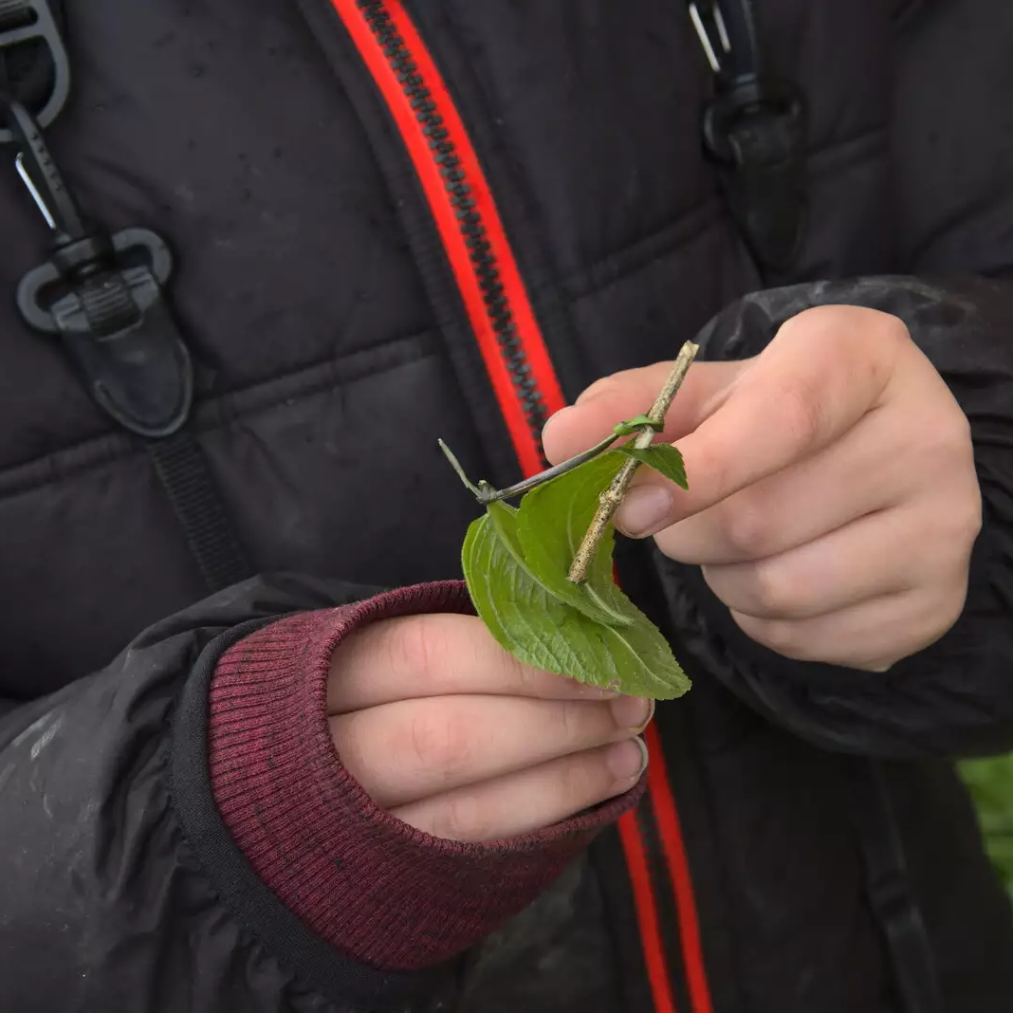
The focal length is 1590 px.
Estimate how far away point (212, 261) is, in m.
0.38
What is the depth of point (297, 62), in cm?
38.1
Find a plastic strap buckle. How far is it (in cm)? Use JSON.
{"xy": [762, 162], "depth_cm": 41.6}
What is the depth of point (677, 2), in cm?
41.6
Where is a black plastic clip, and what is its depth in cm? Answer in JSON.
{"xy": [117, 326], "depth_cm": 36.2}
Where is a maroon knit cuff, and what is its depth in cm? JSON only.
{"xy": [340, 820], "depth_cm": 31.6}
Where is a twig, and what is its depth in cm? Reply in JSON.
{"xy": [630, 466], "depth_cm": 29.0}
